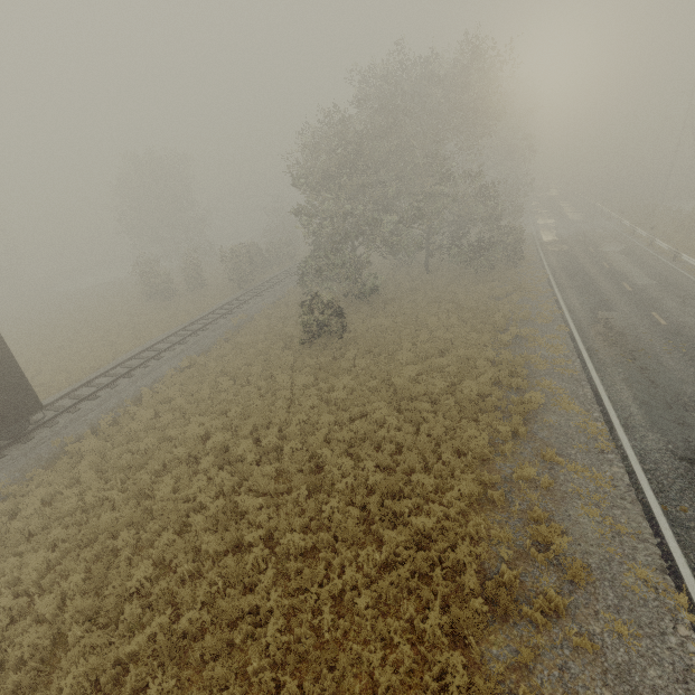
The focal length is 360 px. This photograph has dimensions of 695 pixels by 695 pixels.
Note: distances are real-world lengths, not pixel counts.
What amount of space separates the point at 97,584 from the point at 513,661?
958cm

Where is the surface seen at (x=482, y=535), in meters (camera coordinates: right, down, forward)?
(3.31, 4.61, 8.78)

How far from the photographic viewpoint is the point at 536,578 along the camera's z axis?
7727 mm

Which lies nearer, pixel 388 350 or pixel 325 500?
pixel 325 500

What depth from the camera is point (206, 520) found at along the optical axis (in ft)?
33.2

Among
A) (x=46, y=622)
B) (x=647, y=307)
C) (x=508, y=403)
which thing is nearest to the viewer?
(x=46, y=622)

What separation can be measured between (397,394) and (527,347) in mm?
6955

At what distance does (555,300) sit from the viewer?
21556mm

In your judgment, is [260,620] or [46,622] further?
[46,622]

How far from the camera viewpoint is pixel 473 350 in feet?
55.2

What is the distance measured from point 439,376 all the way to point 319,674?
11.2 m

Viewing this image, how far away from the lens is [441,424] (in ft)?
41.2

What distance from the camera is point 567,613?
7059 millimetres

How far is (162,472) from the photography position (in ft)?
41.1

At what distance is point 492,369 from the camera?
580 inches

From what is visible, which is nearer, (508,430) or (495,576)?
(495,576)

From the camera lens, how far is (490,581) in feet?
25.8

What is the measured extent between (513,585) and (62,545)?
11.8 metres

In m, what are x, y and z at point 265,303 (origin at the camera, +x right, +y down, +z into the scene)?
(-6.55, -3.48, 28.62)

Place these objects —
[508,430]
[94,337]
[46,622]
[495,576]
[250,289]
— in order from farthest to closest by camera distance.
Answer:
[250,289], [94,337], [508,430], [46,622], [495,576]
